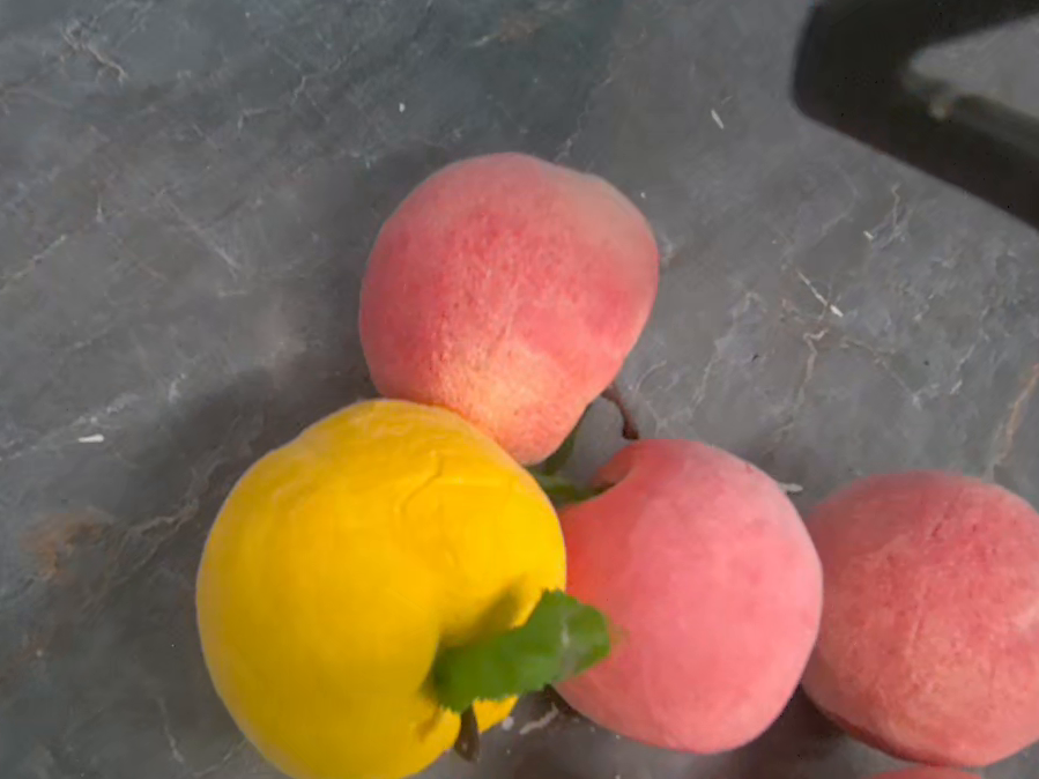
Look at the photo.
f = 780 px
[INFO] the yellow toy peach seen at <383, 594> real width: 75mm.
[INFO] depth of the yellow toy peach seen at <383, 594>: 143mm.
